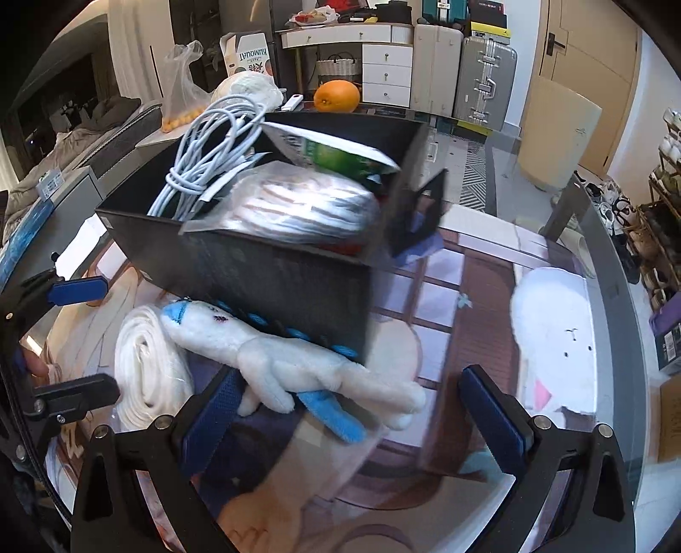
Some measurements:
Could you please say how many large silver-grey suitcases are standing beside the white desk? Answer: Two suitcases
Tell me the distance from the viewpoint to the white-and-blue plush toy at (x=298, y=370). In centimeters, please. Answer in JSON. Answer: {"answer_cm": 9.2}
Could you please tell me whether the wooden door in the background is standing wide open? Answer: No, it's closed.
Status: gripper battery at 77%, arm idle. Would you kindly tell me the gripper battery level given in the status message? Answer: The gripper battery is at 77%.
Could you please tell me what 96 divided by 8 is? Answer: It's 12.
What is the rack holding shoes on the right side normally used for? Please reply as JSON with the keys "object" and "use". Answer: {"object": "shoe rack", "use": "storing and organizing shoes"}
The black box at (x=273, y=281) — depth (centimeters)? Answer in JSON. Answer: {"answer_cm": 7.8}
From the viewpoint of this shot, is pixel (x=287, y=486) under 16 cm away? Answer in JSON. Answer: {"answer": true}
